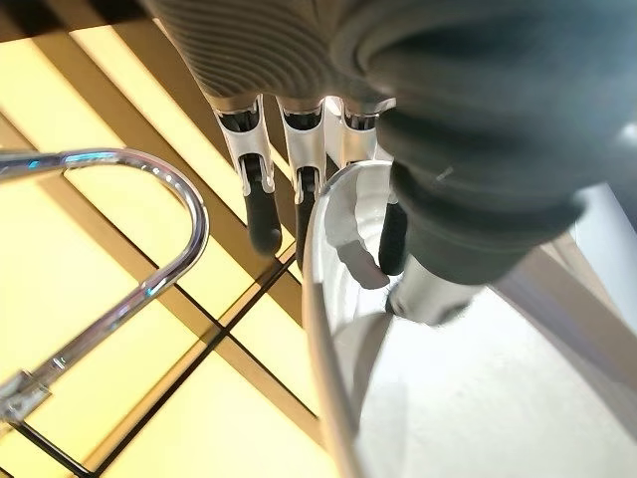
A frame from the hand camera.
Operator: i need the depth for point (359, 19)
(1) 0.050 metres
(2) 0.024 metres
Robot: (1)
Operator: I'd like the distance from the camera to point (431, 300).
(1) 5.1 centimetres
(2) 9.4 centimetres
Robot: (2)
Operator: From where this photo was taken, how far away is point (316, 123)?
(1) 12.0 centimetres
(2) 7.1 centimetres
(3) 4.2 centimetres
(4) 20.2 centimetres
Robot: (1)
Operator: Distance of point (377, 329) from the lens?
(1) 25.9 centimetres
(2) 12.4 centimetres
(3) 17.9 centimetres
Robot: (2)
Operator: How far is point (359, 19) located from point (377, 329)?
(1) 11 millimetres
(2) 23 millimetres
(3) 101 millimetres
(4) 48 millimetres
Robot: (3)
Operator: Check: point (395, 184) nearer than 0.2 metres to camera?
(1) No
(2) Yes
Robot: (2)
